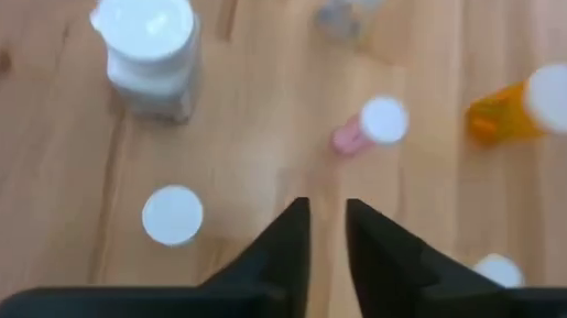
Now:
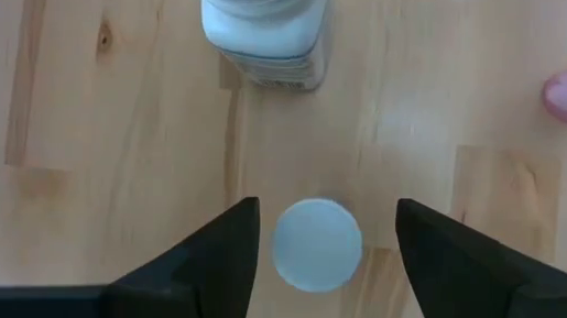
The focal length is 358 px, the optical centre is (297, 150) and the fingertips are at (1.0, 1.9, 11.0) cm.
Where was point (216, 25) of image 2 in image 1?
[119, 72]
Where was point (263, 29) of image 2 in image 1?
[152, 78]
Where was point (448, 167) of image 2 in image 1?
[272, 182]
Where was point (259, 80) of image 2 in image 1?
[141, 113]
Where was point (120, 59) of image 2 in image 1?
[18, 84]
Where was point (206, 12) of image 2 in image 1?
[111, 62]
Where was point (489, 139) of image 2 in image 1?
[298, 164]
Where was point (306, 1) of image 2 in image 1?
[181, 63]
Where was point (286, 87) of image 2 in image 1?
[161, 119]
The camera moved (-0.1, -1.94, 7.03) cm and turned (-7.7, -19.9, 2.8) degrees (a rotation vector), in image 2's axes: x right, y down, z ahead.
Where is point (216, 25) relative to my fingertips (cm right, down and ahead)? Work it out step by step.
In image 1: (119, 72)
Lens distortion: small
Corrected for the turn = (119, 72) rotated by (7.7, 19.9, -2.8) degrees = (248, 36)
Parallax in x = 248 - 216 = 32 px
Pixels from centre = 248 - 297 = -49 px
Depth = (focal length · move right - pixels from centre · move ahead) / parallax = (358 · (-0.1) - (-49) · 7.03) / 32 = (-35.8 - (-344.47)) / 32 = 308.67 / 32 = 9.6 cm
Right of the camera = (x - centre x) · depth / focal length = (216 - 297) · 9.6 / 358 = -2.2 cm
Down from the camera = (y - centre y) · depth / focal length = (25 - 150) · 9.6 / 358 = -3.4 cm
Offset = (right, down, depth) - fingertips = (-2.2, -3.4, 9.6) - (1.0, 1.9, 11.0) = (-3.2, -5.3, -1.4) cm
Is that point where the fingertips would close? no
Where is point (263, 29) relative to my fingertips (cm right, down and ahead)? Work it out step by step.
In image 1: (152, 78)
Lens distortion: small, but the parallax is too slight for a reliable depth
Depth by eye ≈ 9.8 cm
Right of the camera = (x - centre x) · depth / focal length = (263 - 297) · 9.8 / 358 = -0.9 cm
Down from the camera = (y - centre y) · depth / focal length = (29 - 150) · 9.8 / 358 = -3.3 cm
Offset = (right, down, depth) - fingertips = (-0.9, -3.3, 9.8) - (1.0, 1.9, 11.0) = (-1.9, -5.2, -1.2) cm
Is that point where the fingertips would close? no
